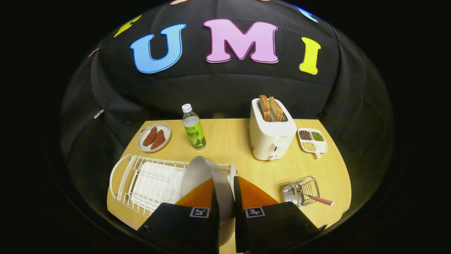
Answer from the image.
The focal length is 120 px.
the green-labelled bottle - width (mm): 56
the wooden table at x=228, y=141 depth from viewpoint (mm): 476
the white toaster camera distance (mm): 293
